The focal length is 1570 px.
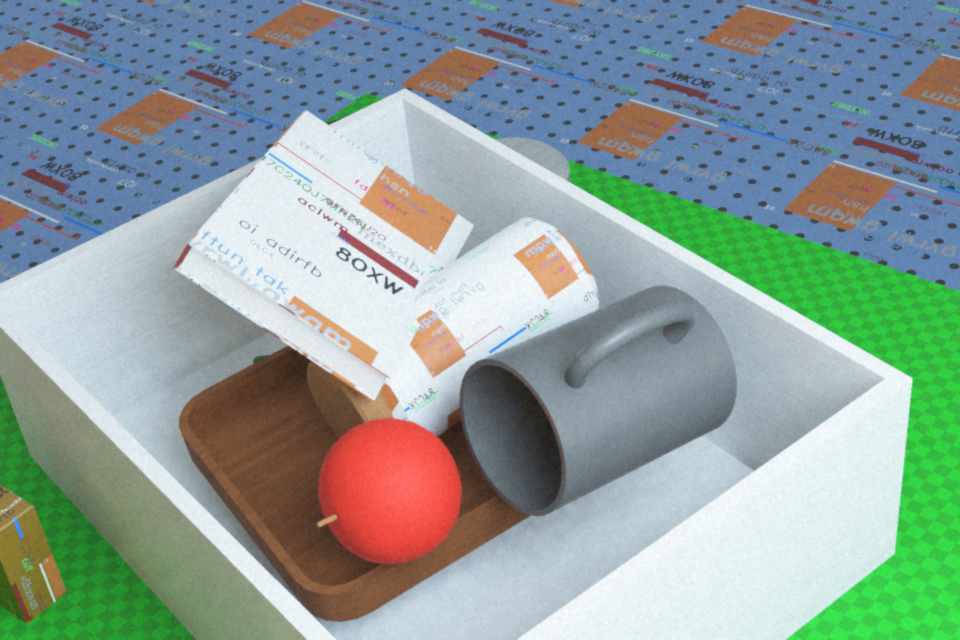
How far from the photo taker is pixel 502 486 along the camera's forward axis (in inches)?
30.31

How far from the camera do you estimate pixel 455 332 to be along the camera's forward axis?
81.5cm

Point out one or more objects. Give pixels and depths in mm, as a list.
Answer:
- mug (596, 398): 725 mm
- jar (469, 325): 818 mm

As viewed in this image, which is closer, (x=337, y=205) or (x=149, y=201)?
(x=337, y=205)

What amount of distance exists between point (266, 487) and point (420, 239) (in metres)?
0.16

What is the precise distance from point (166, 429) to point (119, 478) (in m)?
0.16

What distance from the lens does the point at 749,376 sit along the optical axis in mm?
830

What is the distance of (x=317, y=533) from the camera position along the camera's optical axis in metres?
0.81

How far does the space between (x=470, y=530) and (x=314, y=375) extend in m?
0.12

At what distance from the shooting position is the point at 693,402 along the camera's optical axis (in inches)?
29.82

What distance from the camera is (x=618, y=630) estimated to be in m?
0.67

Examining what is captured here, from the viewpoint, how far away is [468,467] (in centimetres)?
83.5

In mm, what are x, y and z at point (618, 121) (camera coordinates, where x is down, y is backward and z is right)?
(-329, -2609, 230)

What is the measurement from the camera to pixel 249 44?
2.94m

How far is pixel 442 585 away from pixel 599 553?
0.277 feet

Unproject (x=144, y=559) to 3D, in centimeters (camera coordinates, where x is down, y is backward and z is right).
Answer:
(12.5, -82.4, -17.6)

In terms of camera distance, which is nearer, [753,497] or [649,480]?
[753,497]

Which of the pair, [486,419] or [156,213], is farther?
[156,213]
